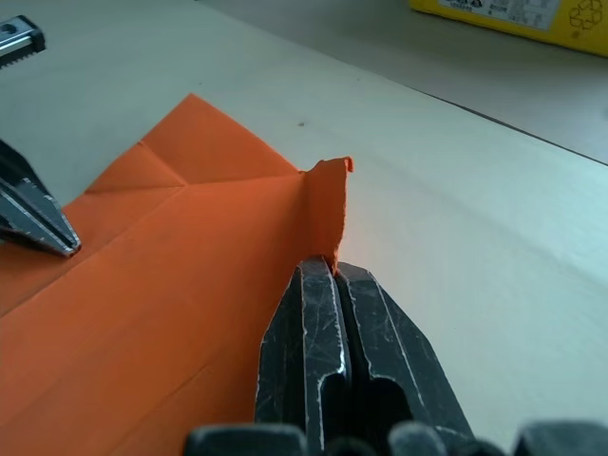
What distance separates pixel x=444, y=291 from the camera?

10.7 centimeters

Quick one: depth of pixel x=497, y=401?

8.8 centimeters

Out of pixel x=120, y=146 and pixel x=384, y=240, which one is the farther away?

pixel x=120, y=146

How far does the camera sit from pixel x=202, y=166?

15.3 centimeters

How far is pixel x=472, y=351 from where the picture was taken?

9.5 centimeters

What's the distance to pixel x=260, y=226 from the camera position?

12.8 centimeters

